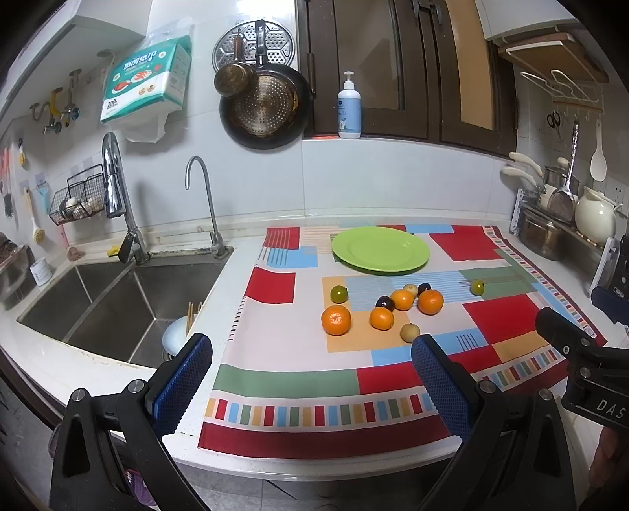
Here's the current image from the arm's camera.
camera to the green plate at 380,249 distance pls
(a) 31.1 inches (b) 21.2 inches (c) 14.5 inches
(b)
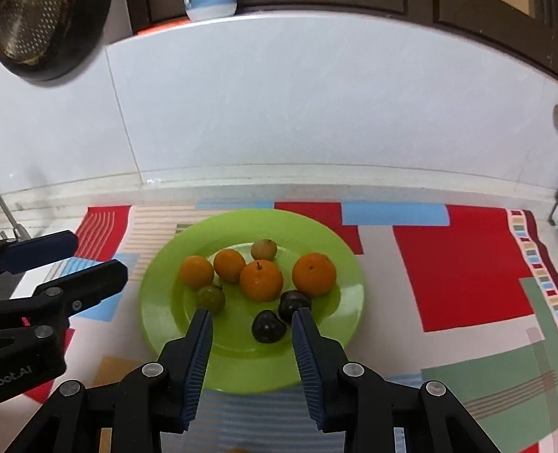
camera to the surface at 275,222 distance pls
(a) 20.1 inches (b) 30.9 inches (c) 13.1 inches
(c)
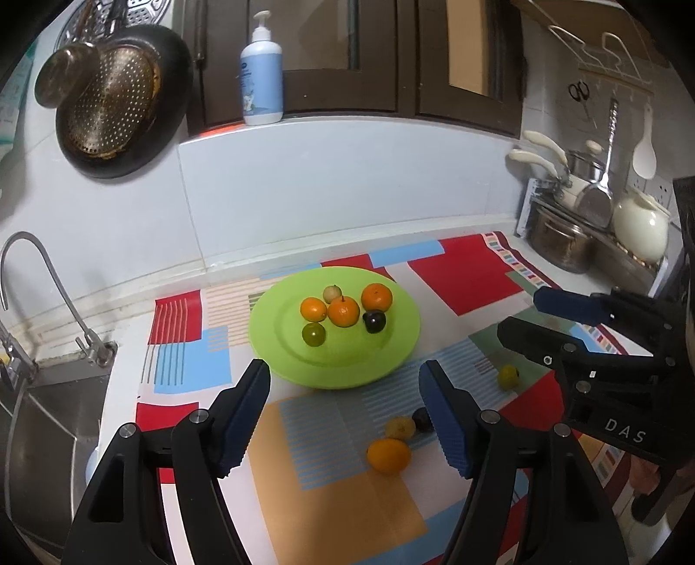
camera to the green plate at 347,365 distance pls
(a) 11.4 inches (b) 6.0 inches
(a)
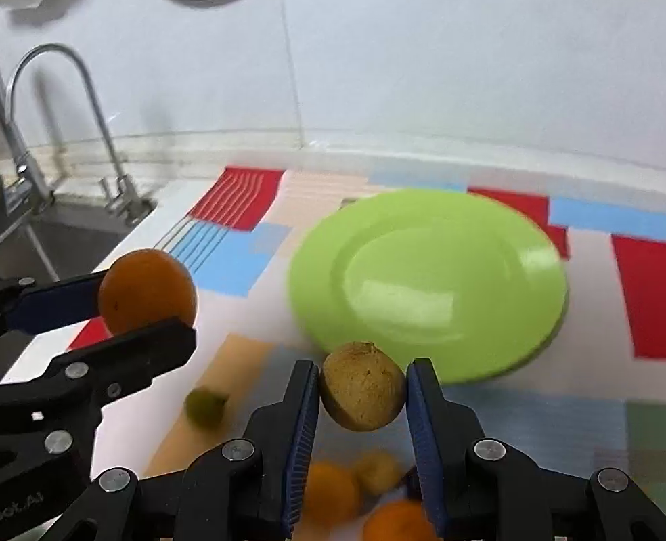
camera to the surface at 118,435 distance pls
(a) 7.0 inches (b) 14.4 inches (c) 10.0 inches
(c)
